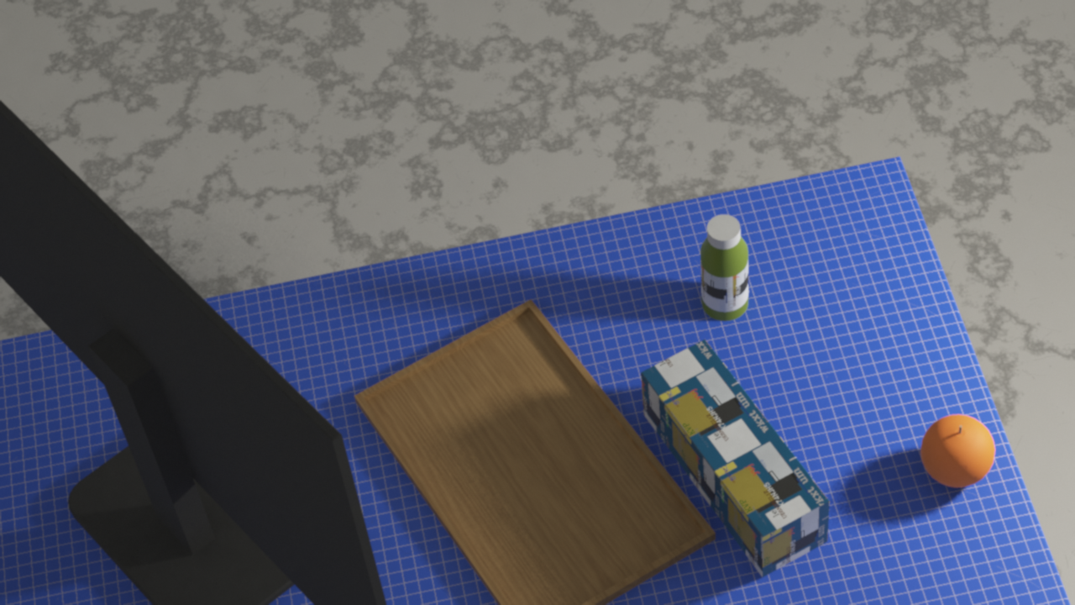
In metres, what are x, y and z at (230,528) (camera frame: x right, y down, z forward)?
(-0.275, 0.202, 2.107)

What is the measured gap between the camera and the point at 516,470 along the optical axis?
2128mm

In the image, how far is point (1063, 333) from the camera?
2963 mm

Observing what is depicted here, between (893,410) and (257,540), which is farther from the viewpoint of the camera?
(893,410)

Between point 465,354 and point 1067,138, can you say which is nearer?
point 465,354

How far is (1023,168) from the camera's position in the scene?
3.122 meters

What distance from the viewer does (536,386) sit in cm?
218.0

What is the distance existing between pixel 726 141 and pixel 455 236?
39.3 cm

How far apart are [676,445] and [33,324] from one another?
1271mm

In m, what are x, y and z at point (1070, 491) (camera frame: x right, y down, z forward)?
(0.641, 0.227, 2.828)

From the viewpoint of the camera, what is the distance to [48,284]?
6.628 ft

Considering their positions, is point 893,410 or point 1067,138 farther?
point 1067,138

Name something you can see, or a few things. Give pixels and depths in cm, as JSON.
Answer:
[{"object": "bottle", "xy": [724, 270], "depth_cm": 214.6}]

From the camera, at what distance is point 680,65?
10.742ft

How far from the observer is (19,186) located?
73.86 inches

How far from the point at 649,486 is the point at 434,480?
0.639 feet

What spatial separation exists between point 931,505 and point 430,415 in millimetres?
463

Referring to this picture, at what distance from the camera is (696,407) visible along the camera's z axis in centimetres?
207.2
